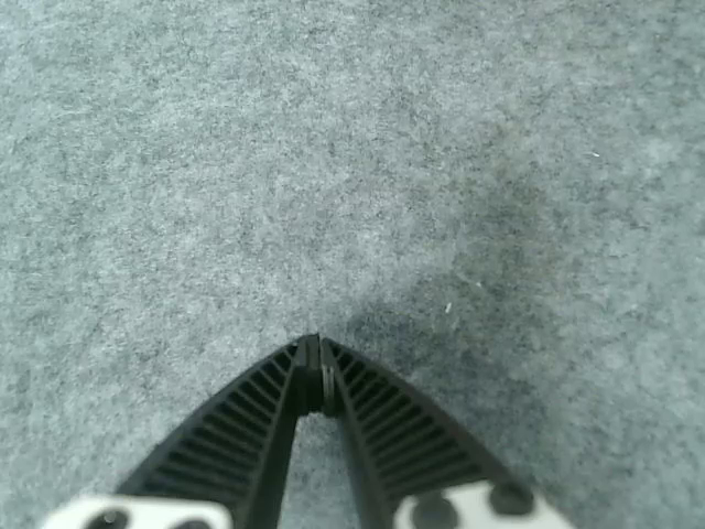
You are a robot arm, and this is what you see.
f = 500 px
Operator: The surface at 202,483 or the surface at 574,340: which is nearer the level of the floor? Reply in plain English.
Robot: The surface at 574,340 is lower.
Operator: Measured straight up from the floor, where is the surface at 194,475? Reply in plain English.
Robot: Its height is 7.3cm.
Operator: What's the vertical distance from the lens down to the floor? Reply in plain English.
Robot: The camera is at 16.0cm.
